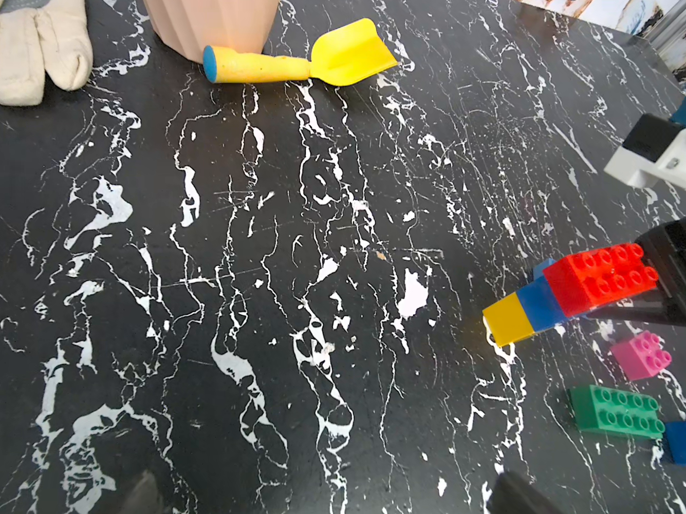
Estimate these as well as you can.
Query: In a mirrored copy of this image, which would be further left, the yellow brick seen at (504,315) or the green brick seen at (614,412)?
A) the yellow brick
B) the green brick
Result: B
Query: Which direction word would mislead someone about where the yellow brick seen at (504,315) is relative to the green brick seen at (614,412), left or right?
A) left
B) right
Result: B
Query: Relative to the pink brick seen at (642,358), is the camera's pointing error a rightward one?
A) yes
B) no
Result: B
